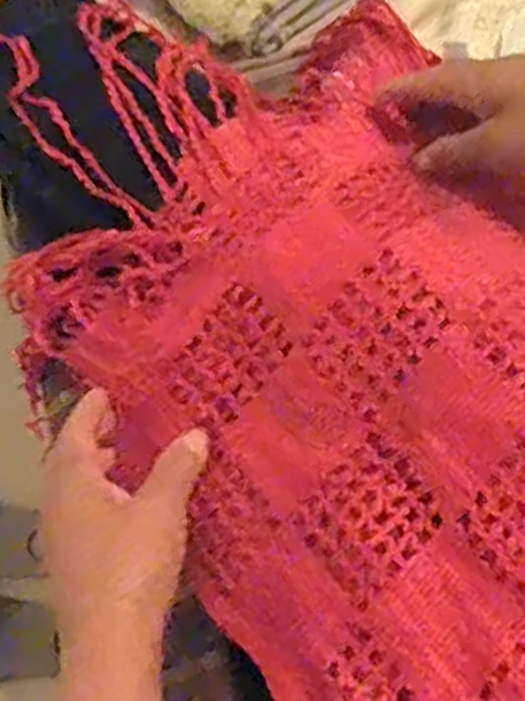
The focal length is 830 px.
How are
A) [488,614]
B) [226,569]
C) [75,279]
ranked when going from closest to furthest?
1. [488,614]
2. [226,569]
3. [75,279]

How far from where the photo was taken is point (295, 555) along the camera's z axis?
16.22 inches

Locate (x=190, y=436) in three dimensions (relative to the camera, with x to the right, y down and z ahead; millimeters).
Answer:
(-37, 44, 445)

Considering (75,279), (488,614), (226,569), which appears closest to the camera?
(488,614)

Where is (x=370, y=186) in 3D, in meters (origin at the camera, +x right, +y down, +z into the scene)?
(0.057, -0.087, 0.434)

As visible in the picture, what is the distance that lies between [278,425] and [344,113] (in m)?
0.193

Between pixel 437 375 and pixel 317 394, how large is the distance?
0.201 feet

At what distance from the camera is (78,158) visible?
0.520 m

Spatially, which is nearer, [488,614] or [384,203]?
[488,614]

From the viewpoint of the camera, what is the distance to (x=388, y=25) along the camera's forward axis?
20.51 inches

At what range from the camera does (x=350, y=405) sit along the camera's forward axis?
40.9 cm

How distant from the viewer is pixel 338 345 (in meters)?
0.412

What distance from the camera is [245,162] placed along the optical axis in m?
0.465

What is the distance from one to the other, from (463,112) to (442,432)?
17.3 cm

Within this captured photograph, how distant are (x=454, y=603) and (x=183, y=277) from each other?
22.0cm

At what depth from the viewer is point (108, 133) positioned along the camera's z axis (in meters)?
0.514

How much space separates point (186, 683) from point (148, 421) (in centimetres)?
17.4

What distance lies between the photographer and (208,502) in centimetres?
43.1

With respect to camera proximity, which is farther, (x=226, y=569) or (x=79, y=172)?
(x=79, y=172)

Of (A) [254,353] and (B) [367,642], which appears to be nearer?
(B) [367,642]

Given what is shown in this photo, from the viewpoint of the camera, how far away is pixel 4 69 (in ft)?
1.744

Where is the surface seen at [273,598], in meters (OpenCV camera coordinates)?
(0.007, 0.118, 0.413)

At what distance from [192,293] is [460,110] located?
0.176m
